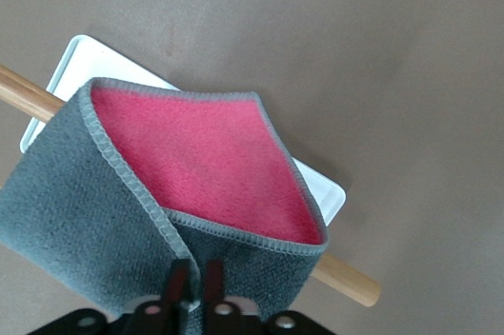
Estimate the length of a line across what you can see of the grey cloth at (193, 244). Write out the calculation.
True size ≈ 13.2 cm
Edges: (36, 139), (287, 306)
Size in the image = √((287 − 36)² + (306 − 139)²) = 301 px
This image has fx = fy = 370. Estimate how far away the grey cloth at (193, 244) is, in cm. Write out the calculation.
Depth = focal length × true size ÷ size in the image = 370 × 13.2 ÷ 301 = 16.2 cm
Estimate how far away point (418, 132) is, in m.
0.29
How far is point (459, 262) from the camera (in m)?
0.31
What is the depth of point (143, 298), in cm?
13.4
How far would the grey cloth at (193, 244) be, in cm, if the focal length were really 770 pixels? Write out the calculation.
Depth = focal length × true size ÷ size in the image = 770 × 13.2 ÷ 301 = 33.8 cm
